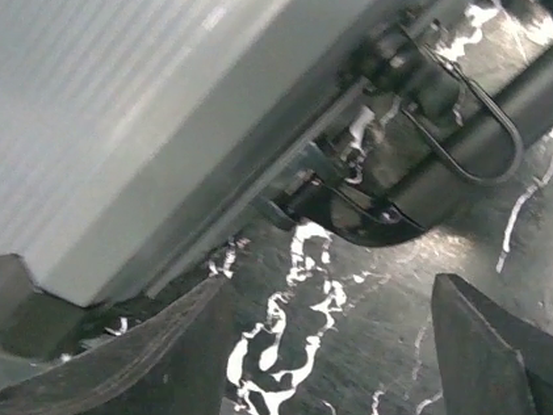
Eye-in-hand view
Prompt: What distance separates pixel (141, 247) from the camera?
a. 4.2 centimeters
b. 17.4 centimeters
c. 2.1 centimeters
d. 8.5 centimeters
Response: b. 17.4 centimeters

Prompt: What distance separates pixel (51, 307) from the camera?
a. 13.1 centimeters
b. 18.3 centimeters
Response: b. 18.3 centimeters

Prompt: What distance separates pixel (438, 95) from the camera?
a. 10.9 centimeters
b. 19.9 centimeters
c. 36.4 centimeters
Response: b. 19.9 centimeters

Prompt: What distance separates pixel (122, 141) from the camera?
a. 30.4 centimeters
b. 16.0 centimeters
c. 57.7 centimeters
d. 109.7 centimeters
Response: b. 16.0 centimeters

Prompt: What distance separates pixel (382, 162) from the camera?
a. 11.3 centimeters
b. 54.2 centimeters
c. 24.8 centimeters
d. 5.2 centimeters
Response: c. 24.8 centimeters

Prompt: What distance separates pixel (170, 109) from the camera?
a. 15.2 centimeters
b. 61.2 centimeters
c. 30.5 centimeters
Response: a. 15.2 centimeters

